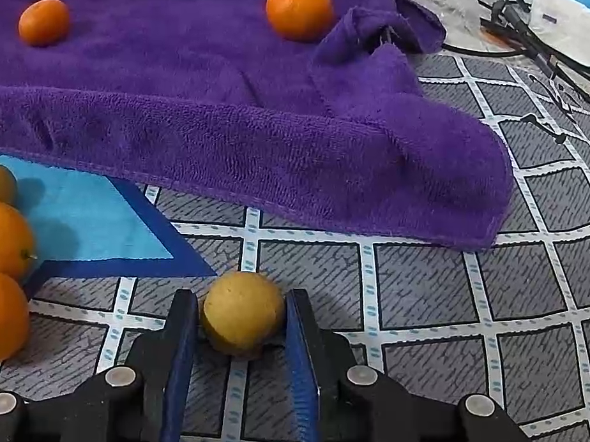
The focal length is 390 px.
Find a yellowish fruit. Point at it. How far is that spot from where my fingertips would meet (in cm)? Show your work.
Where the fingertips would meet: at (243, 310), depth: about 12.9 cm
Yellowish fruit: at (244, 307), depth: about 10.7 cm
Forward = object depth - fingertip depth = 10.7 - 12.9 = -2.2 cm
Right of the fingertips: about 0.0 cm
Down from the fingertips: about -0.7 cm
Total distance = sqrt(forward^2 + right^2 + down^2) = sqrt((-2.2)^2 + 0.0^2 + (-0.7)^2) = 2.3 cm
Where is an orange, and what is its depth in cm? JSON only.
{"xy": [297, 7], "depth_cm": 21.2}
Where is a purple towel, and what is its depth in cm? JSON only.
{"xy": [173, 85], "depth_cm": 20.0}
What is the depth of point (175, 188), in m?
0.157
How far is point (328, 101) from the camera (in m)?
0.183
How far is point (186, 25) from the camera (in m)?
0.252
